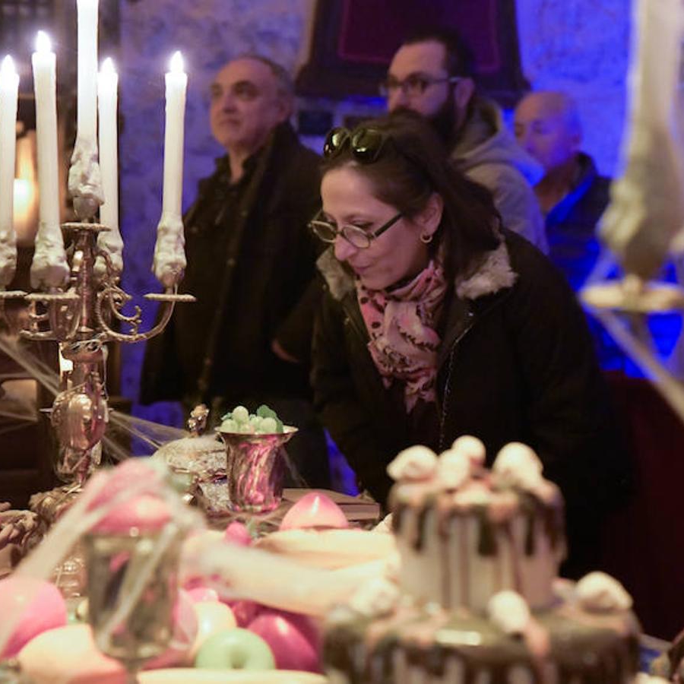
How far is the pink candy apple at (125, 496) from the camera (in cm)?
69.6
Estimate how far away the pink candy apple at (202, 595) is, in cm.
94.1
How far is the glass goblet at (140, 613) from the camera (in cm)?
67.4
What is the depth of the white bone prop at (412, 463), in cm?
66.6
